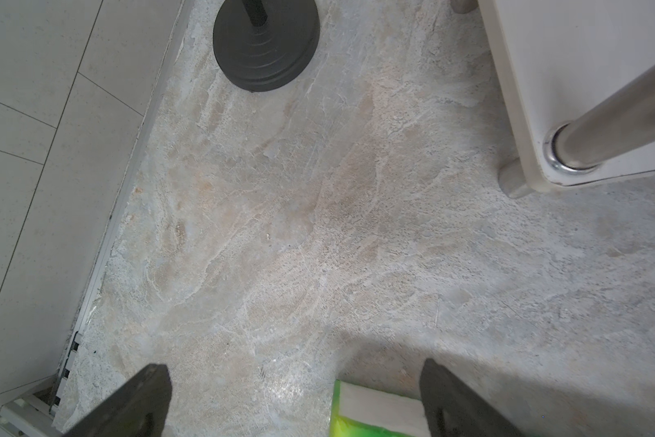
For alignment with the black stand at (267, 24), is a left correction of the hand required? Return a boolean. true
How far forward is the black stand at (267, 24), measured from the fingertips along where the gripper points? Roughly 25.4 centimeters.
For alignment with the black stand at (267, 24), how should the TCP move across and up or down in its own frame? Left: 2.8 centimeters / up: 12.3 centimeters.
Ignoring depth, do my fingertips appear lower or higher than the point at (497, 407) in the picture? Higher.
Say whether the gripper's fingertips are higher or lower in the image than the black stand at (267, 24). Lower.
